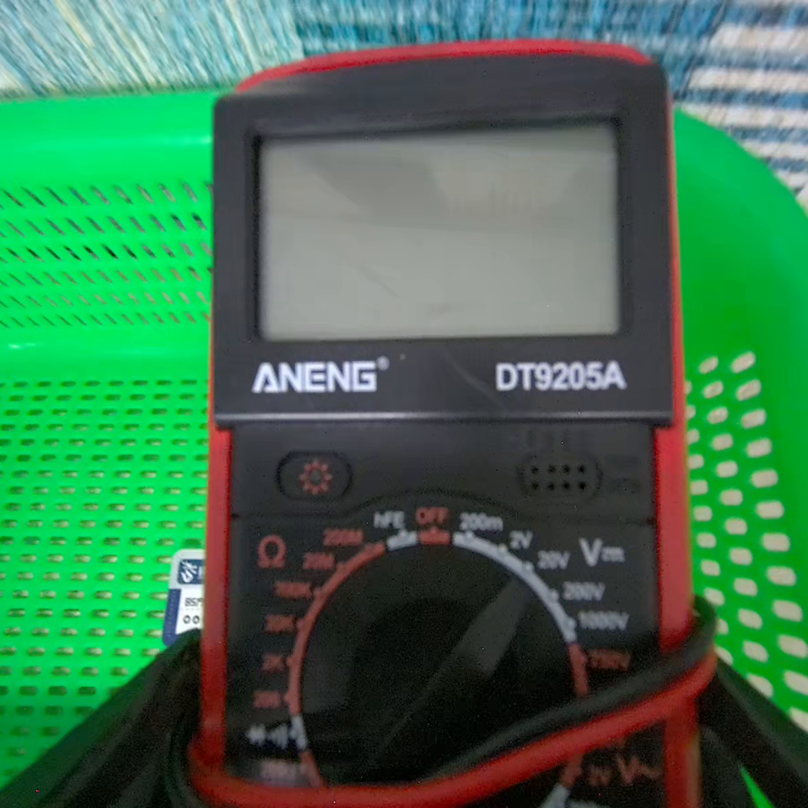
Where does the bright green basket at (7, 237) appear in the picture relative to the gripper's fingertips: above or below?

above

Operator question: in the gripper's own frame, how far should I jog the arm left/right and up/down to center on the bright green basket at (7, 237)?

15.7 cm to the left, then 6.4 cm up

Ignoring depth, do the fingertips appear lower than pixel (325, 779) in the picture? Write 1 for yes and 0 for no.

0

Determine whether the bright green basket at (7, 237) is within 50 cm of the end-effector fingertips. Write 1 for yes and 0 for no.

1

